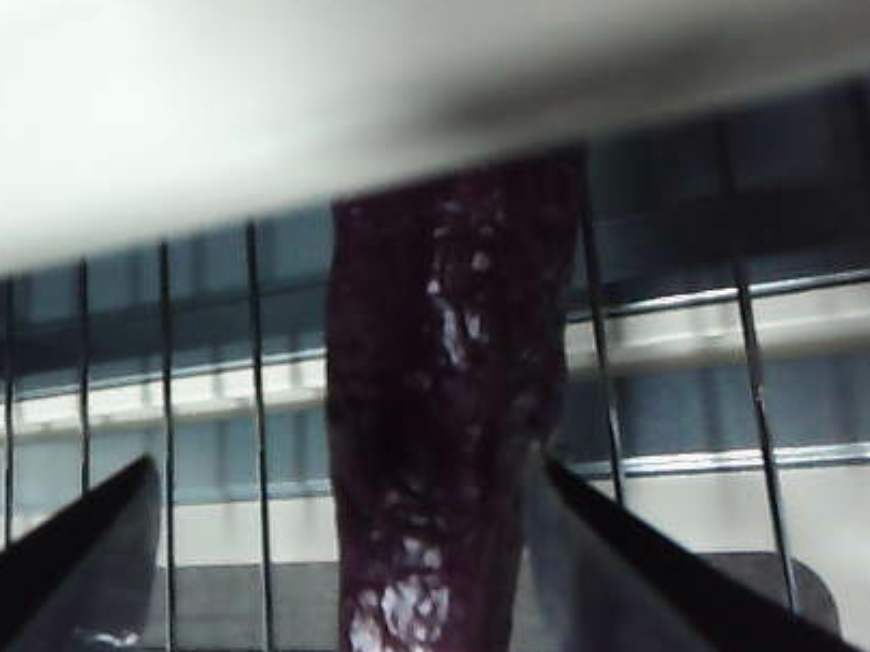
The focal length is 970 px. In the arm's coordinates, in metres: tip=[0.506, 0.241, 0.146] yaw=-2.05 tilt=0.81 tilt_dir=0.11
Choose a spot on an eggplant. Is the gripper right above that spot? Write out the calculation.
Eggplant: at (440, 429)
Where the gripper would land: (374, 484)
Offset right in the image ≈ 0.010 m
Offset up in the image ≈ 0.006 m
Image right, in the arm's axes = (cos(yaw), sin(yaw)) = (cos(-2.05), sin(-2.05)) = (-0.461, -0.887)
Image up, in the arm's axes = (-sin(yaw), cos(yaw)) = (0.887, -0.461)
Move = offset right × image right + offset up × image up = 0.010 × (-0.461, -0.887) + 0.006 × (0.887, -0.461) = (0.001, -0.012) m
Target = tip + move = (0.506, 0.241) + (0.001, -0.012) = (0.507, 0.229) m
Distance to move = √(0.001² + (-0.012)²) = 0.012 m
Lined up (within 0.02 m)? 0.012 < 0.02, so yes
